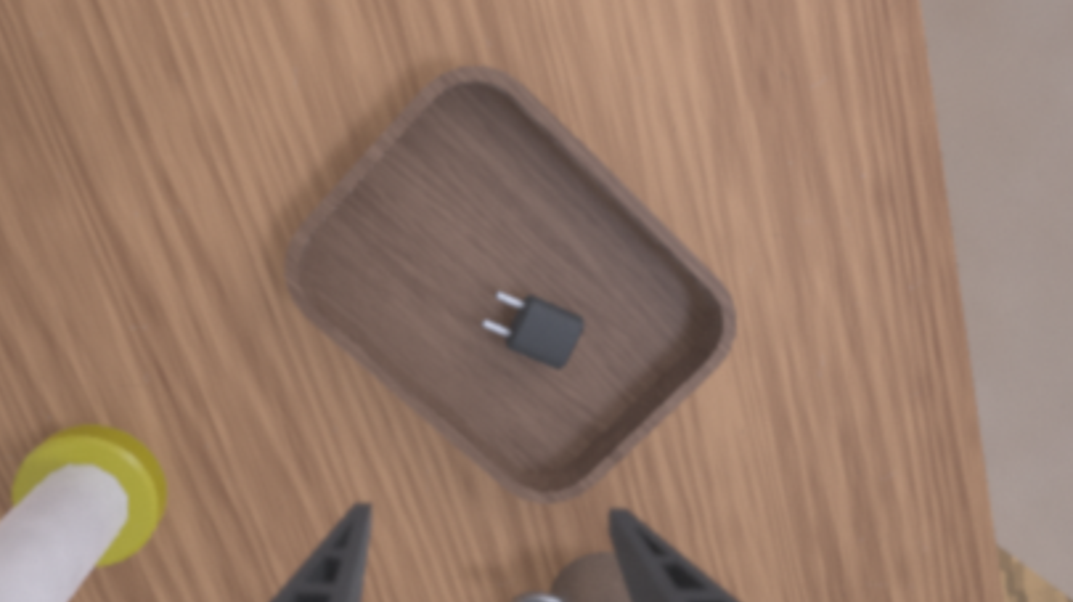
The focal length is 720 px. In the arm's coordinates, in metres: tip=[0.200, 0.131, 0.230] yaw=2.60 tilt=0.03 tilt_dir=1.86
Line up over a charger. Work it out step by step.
Charger: at (541, 330)
Spot straight below the gripper: (442, 237)
Error right in the image ≈ 0.058 m
Error up in the image ≈ -0.050 m
Image right, in the arm's axes = (cos(yaw), sin(yaw)) = (cos(2.60), sin(2.60)) = (-0.857, 0.516)
Image up, in the arm's axes = (-sin(yaw), cos(yaw)) = (-0.516, -0.857)
Move = error right · image right + error up · image up = 0.058 · (-0.857, 0.516) + (-0.050) · (-0.516, -0.857) = (-0.024, 0.073) m
New position = tip + move = (0.200, 0.131) + (-0.024, 0.073) = (0.176, 0.204) m
Length of the move = √((-0.024)² + 0.073²) = 0.077 m
Lined up before the move (within 0.02 m)? 0.077 ≥ 0.02, so no
